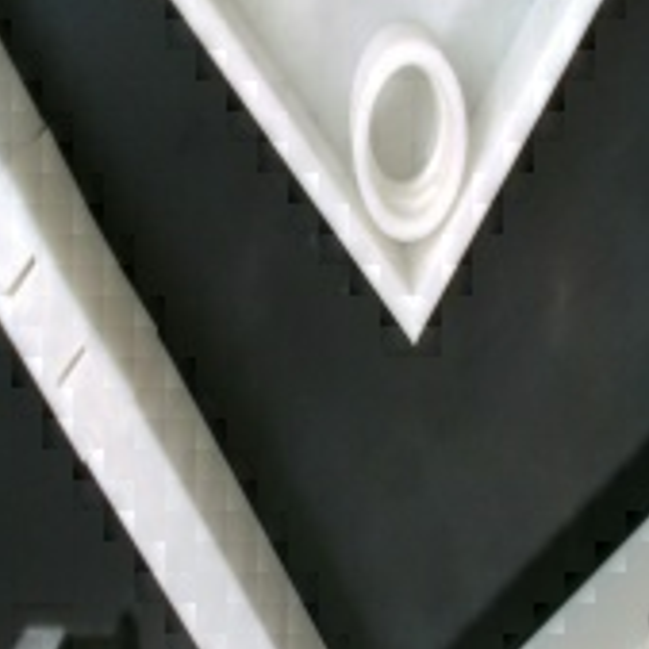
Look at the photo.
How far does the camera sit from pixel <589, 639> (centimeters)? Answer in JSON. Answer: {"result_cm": 22.5}
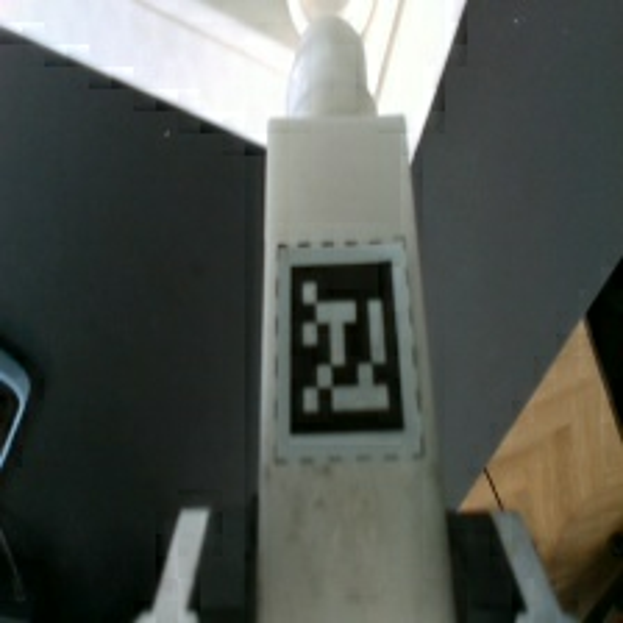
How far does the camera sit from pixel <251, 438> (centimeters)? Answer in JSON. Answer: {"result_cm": 32.8}
